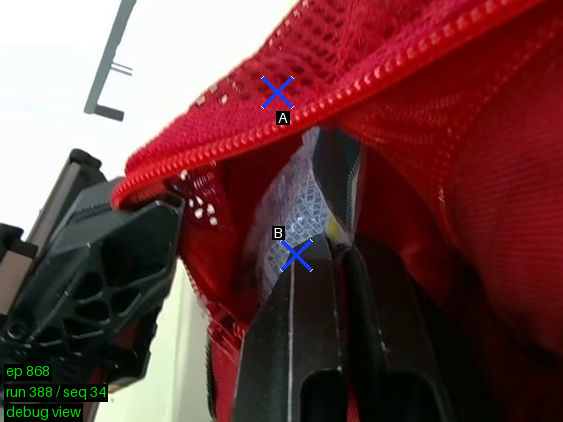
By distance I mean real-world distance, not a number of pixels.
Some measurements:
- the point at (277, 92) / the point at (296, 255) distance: 3.3 cm
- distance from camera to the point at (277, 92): 8.8 cm
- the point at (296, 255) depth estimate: 8.3 cm
